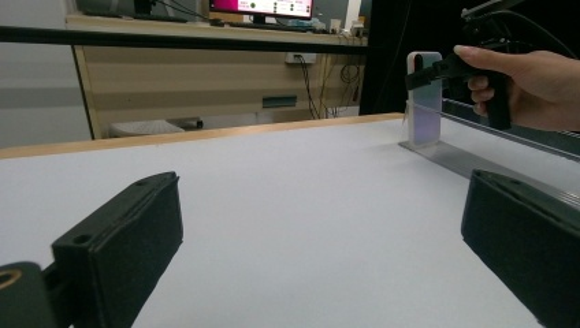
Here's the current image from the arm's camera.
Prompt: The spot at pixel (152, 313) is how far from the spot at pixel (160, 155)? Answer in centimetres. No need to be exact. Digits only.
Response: 24

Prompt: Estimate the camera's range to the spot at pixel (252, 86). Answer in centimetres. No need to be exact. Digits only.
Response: 154

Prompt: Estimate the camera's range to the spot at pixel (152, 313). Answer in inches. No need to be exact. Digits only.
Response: 7

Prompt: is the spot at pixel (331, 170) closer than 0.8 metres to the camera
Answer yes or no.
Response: Yes.

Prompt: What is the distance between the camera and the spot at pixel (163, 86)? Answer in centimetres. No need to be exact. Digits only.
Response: 135

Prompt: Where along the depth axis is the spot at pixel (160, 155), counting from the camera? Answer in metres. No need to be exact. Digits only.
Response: 0.38

